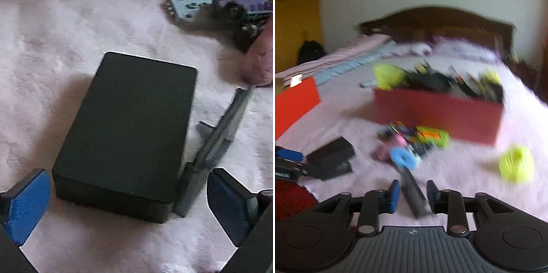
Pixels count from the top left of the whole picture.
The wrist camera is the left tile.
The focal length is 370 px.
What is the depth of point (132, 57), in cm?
22.0
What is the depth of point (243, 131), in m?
0.220
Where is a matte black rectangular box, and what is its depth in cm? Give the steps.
Position in the image: (129, 135)
Opposite edges: (73, 121), (184, 148)
Size in pixels = sqrt((184 - 73)^2 + (148 - 121)^2) = 114 px
Physical size: about 5.8 cm
Depth = focal length * physical size / size in pixels = 370 * 5.8 / 114 = 18.8 cm
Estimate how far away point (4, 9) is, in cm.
28.4
